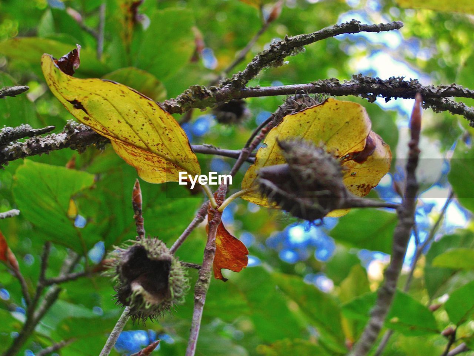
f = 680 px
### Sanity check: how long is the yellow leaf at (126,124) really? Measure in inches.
approx. 2.3in

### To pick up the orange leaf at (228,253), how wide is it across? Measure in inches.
approx. 0.4in

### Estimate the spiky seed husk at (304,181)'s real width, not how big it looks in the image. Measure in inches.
approx. 0.7in

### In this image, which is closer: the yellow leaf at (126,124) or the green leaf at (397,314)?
the yellow leaf

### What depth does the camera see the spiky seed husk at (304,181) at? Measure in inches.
approx. 7.0in

